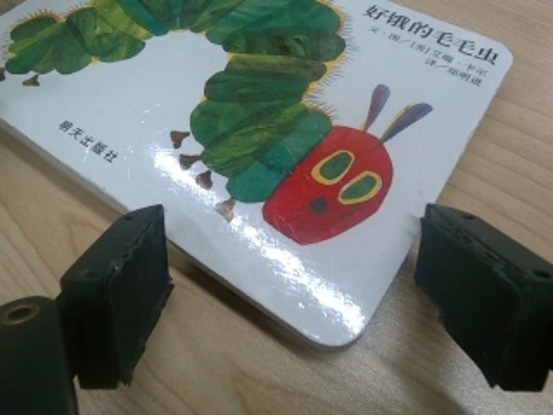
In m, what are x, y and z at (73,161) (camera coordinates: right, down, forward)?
(-0.062, -0.014, 0.112)

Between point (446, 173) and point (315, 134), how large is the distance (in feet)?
0.132

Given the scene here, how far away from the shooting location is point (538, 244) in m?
0.112

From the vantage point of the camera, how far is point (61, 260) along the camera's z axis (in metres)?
0.111

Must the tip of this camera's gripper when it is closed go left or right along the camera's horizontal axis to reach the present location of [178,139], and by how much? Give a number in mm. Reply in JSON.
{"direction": "left", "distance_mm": 35}

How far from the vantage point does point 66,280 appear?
0.059m

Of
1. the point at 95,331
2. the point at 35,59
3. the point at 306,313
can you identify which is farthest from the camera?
the point at 35,59

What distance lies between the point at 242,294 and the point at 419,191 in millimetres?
58

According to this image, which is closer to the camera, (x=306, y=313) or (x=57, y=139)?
(x=306, y=313)

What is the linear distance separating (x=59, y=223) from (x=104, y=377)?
0.071 m

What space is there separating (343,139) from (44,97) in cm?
10.2

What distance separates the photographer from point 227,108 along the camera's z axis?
12.3cm

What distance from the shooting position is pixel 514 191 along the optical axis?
0.397 feet

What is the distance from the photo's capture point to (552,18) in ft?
0.539

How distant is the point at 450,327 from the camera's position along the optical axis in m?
0.078

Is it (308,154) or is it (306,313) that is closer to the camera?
(306,313)

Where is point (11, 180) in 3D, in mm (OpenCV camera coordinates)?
(-92, -9, 126)

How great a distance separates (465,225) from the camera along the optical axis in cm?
7.7

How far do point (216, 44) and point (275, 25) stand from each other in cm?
2.4

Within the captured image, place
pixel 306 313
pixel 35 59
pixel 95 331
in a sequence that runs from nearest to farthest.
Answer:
pixel 95 331 < pixel 306 313 < pixel 35 59

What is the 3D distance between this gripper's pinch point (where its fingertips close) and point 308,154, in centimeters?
2.3

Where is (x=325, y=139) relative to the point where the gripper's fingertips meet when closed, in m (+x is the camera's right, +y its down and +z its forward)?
(0.011, -0.028, 0.005)

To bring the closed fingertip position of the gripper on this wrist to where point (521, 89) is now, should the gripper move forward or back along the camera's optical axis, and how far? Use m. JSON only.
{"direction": "forward", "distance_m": 0.031}

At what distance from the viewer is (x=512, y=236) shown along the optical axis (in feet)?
0.371

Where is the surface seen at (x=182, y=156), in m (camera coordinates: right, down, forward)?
(-0.029, -0.016, 0.113)

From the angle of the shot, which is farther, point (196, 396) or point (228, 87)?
point (228, 87)

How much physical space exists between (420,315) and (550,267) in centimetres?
4.5
